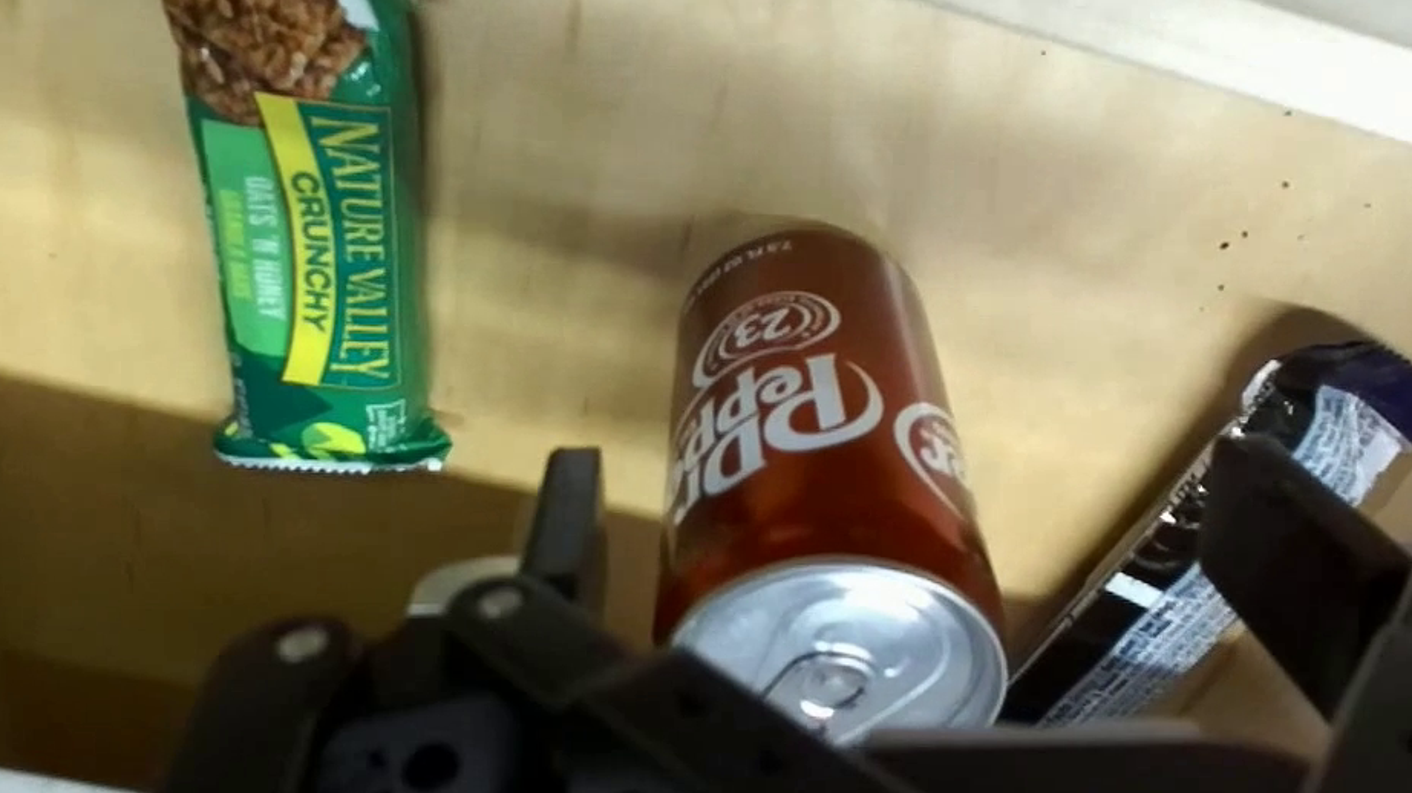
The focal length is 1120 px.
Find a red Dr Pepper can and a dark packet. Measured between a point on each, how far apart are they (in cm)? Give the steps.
Red Dr Pepper can: at (824, 585), depth ≈ 15.7 cm
Dark packet: at (1340, 398), depth ≈ 24.7 cm
Difference across the image ≈ 12.7 cm
Depth difference = 24.7 - 15.7 = 9.0 cm
Straight-line distance = √(difference across the image² + depth difference²) = √(12.7² + 9.0²) = 15.6 cm
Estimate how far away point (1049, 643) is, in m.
0.30
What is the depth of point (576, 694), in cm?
9.3
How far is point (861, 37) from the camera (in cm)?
22.2
